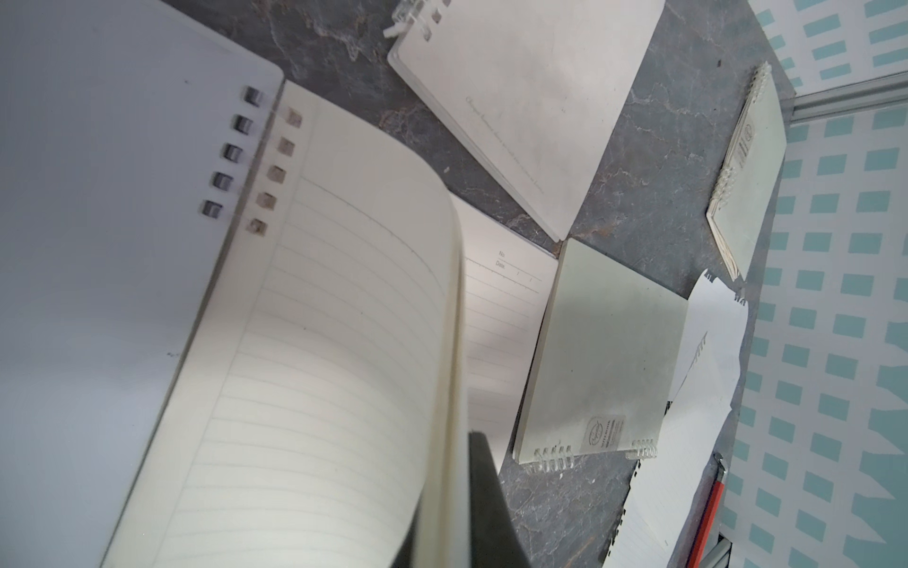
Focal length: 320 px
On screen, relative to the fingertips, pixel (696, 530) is lower.
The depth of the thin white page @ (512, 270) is 8.0 in.
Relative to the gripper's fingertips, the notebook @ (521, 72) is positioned 1.4 in right, 4.1 in up and 6.0 in forward.
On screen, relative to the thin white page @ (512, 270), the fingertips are lower.
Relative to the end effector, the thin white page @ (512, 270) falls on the right.
